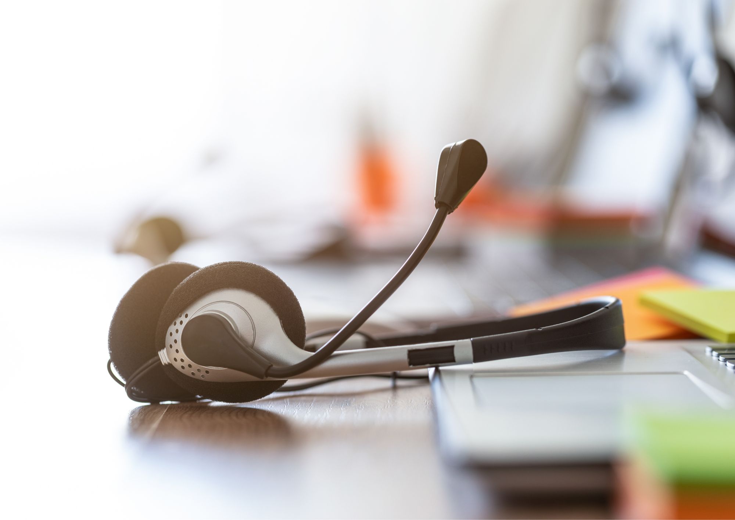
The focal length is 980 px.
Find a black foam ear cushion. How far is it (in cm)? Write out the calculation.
Pixel: (233, 281)
Edge pixels: (208, 397), (253, 263)
Size in pixels = √((253 − 208)² + (397 − 263)²) = 141 px
True size ≈ 5.5 cm
Depth = focal length × true size / size in pixels = 980 × 5.5 / 141 = 38.2 cm
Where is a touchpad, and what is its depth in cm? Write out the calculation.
Pixel: (571, 409)
Edge pixels: (483, 420), (705, 394)
Size in pixels = √((705 − 483)² + (420 − 394)²) = 224 px
True size ≈ 7.6 cm
Depth = focal length × true size / size in pixels = 980 × 7.6 / 224 = 33.2 cm
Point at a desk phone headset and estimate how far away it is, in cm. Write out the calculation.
Pixel: (269, 323)
Edge pixels: (111, 345), (618, 301)
Size in pixels = √((618 − 111)² + (345 − 301)²) = 509 px
True size ≈ 19.8 cm
Depth = focal length × true size / size in pixels = 980 × 19.8 / 509 = 38.1 cm
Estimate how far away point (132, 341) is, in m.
0.399
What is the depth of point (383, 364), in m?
0.379
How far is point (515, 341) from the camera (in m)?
0.386
